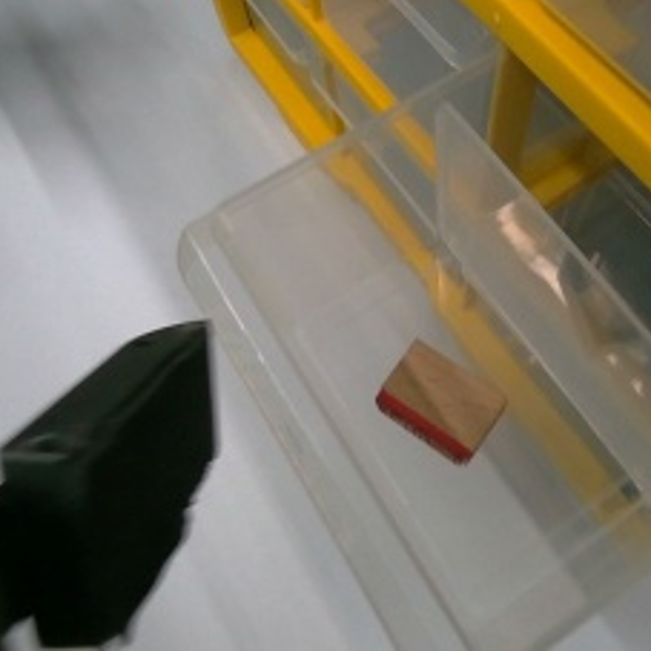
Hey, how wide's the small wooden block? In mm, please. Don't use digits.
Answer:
twenty-four millimetres
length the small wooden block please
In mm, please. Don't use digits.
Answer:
thirty-four millimetres
